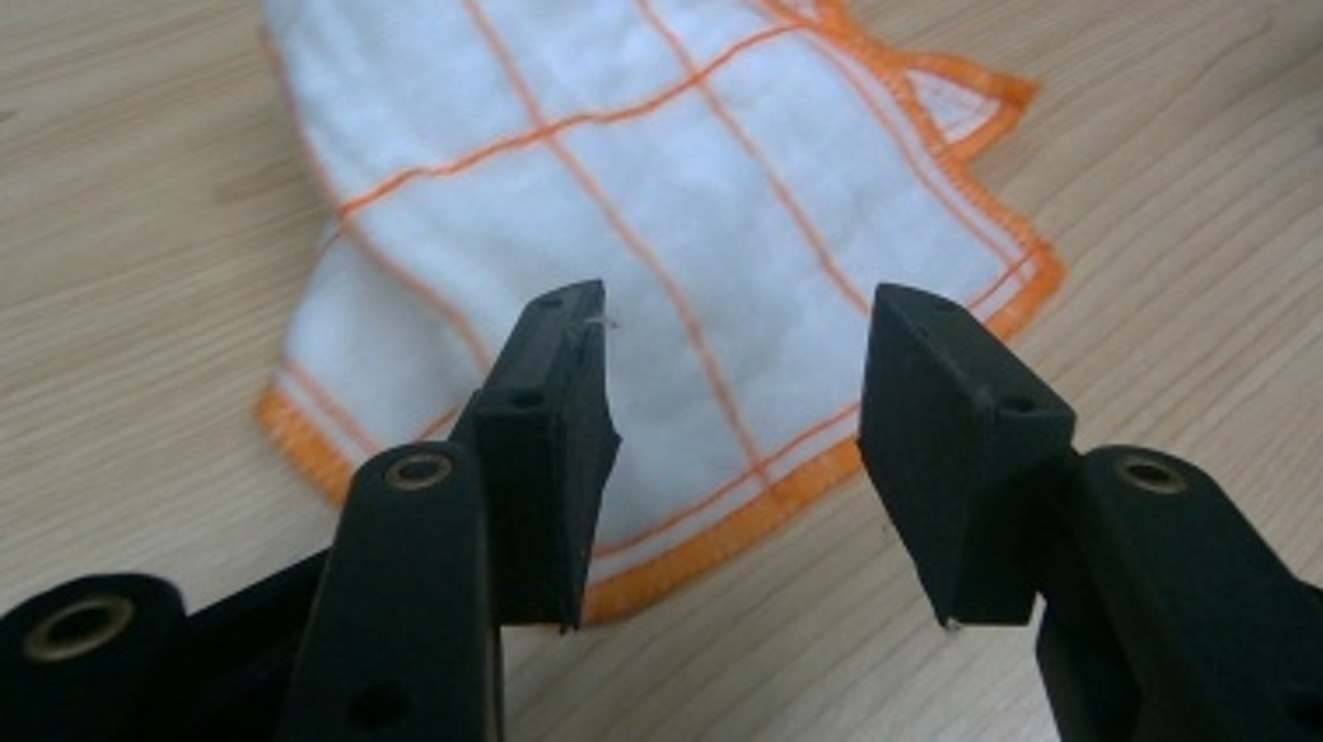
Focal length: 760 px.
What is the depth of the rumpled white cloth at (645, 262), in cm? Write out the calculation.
Physical span ≈ 16.6 cm
Edges: (320, 262), (1055, 262)
Apparent span = 1055 - 320 = 735 px
Distance from the camera = focal length * physical span / apparent span = 760 * 16.6 / 735 = 17.2 cm
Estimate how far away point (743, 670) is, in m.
0.135
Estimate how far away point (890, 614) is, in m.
0.142
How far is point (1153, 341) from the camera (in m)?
0.178
